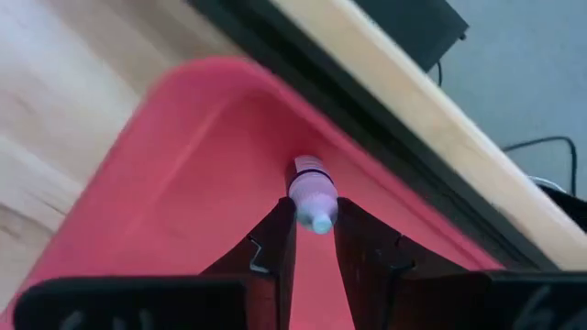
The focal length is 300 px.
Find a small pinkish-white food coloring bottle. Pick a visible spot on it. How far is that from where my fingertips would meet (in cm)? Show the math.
Where the fingertips would meet: at (320, 214), depth ~ 10.9 cm
Small pinkish-white food coloring bottle: at (312, 194), depth ~ 10.1 cm
Ahead = object depth - fingertip depth = 10.1 - 10.9 = -0.8 cm
Right of the fingertips ~ -0.4 cm
Down from the fingertips ~ -0.8 cm
Straight-line distance = sqrt(ahead**2 + right**2 + down**2) = sqrt((-0.8)**2 + (-0.4)**2 + (-0.8)**2) = 1.2 cm
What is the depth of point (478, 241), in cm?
14.6
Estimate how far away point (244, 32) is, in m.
0.112
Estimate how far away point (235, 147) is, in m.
0.138
